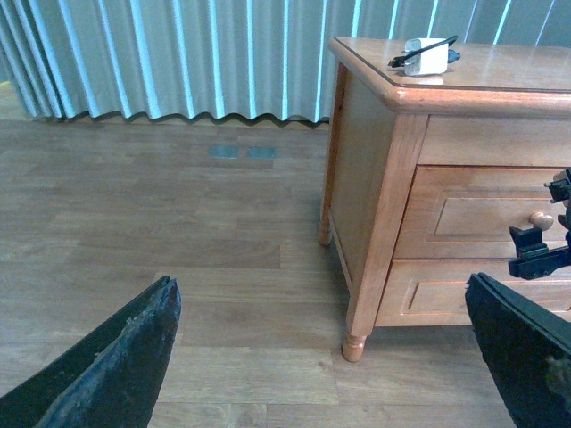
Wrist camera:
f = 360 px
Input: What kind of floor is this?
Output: Greyish wood-look planks
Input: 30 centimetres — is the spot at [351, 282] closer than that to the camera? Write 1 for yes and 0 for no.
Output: 0
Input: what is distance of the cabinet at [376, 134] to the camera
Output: 47.5 centimetres
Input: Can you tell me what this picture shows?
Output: A wooden piece of furniture with a white object on top stands on a plank floor in front of a pale blue-green pleated backdrop, with dark gripper fingers at the lower edges.
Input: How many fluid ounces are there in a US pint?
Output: There are 16 US fluid ounces in a US pint.
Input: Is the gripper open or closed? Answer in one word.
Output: Open
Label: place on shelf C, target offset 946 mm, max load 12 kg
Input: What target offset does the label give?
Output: 946 mm
